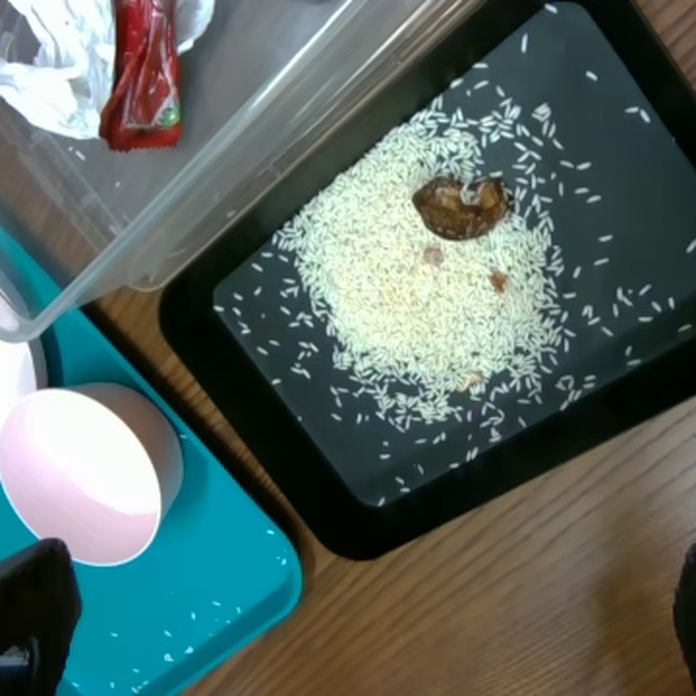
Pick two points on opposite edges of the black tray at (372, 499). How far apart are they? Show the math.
Real size ≈ 20.2 cm
Edges: (361, 114), (585, 448)
Size in the image = √((585 − 361)² + (448 − 114)²) = 402 px
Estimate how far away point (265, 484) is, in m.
0.402
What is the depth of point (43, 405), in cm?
38.7
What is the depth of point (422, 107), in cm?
30.4
